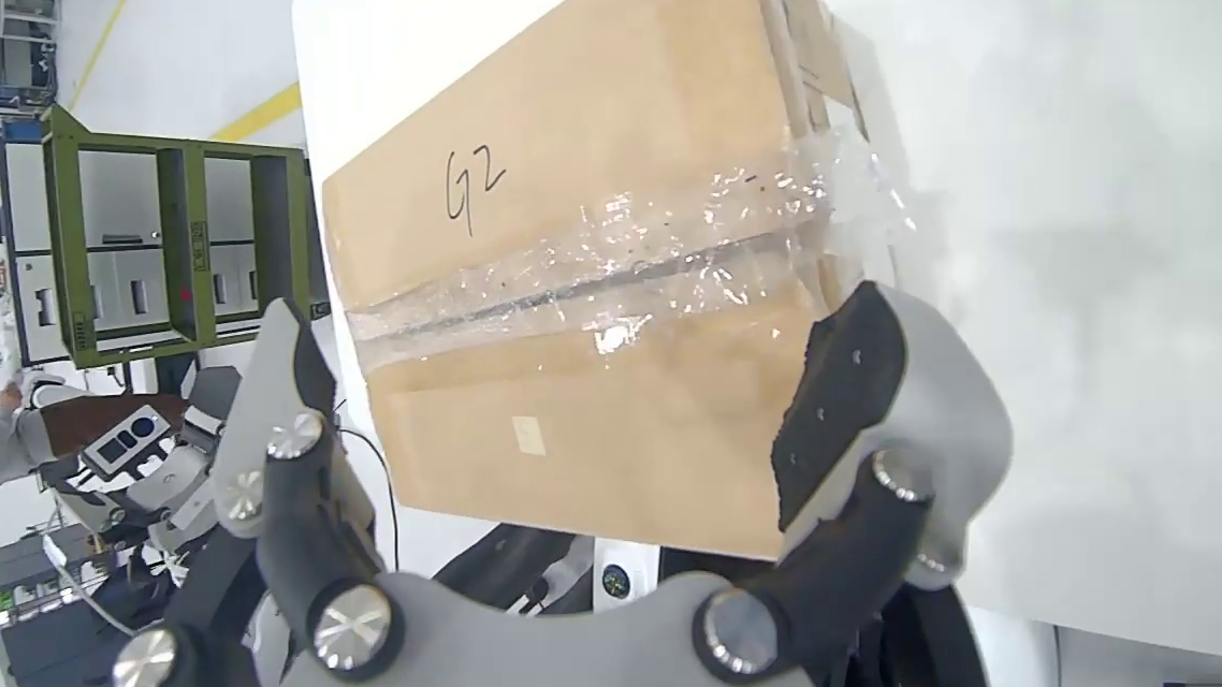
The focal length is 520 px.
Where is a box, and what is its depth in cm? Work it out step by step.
Pixel: (595, 274)
Edge pixels: (546, 14), (696, 548)
Span in pixels = sqrt((696 - 546)**2 + (548 - 14)**2) = 555 px
Physical span ~ 23.0 cm
Distance = focal length * physical span / span in pixels = 520 * 23.0 / 555 = 21.5 cm
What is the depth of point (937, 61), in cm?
26.0
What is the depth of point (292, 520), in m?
0.072
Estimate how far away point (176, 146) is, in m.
1.444
